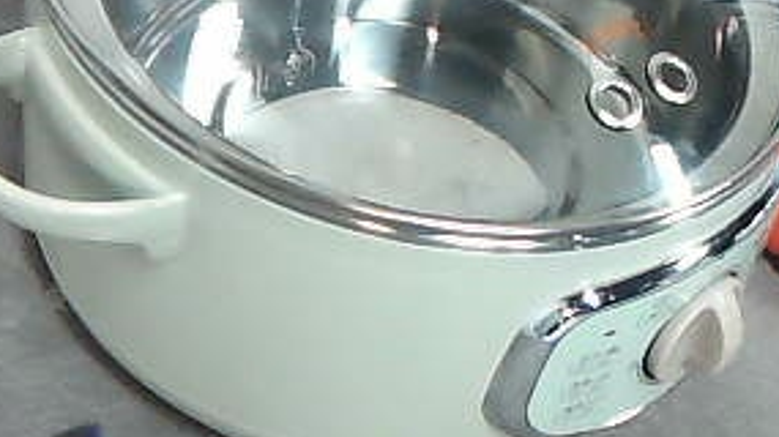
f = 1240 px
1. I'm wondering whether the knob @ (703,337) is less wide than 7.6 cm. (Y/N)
Y
